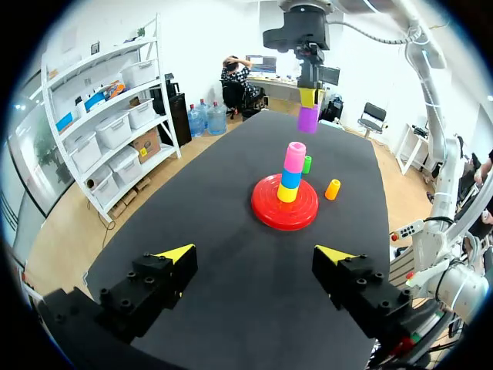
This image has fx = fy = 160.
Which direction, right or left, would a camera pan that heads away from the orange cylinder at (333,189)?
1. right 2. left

2

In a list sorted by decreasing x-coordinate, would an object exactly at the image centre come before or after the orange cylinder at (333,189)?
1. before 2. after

2

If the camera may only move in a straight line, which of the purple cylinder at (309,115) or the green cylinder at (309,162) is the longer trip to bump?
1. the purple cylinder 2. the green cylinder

2

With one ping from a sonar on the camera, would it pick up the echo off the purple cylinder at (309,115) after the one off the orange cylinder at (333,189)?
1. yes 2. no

2

